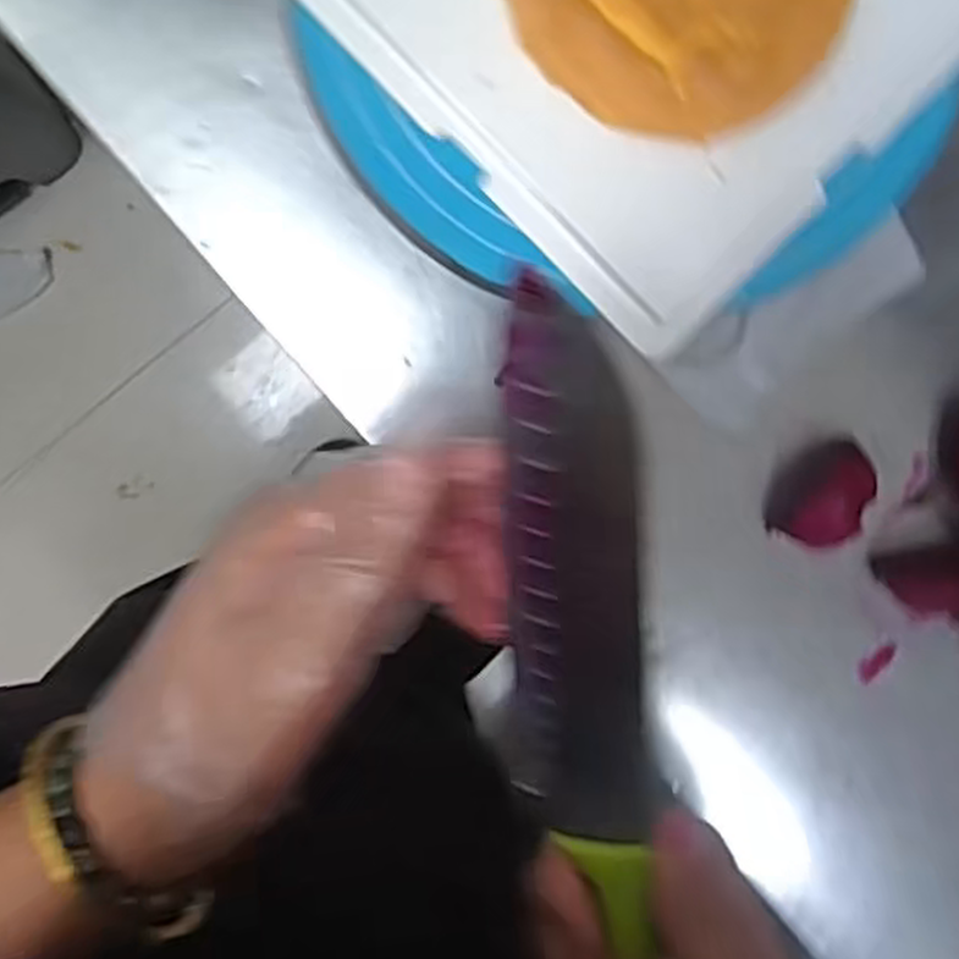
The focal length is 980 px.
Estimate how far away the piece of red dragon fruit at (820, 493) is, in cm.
56.2
